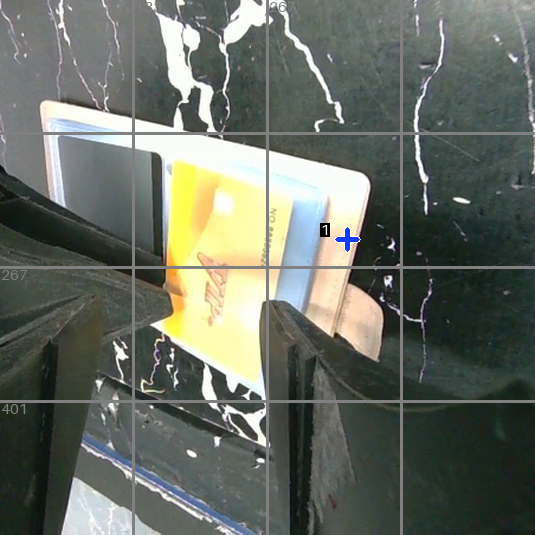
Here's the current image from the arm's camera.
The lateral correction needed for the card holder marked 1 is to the right.
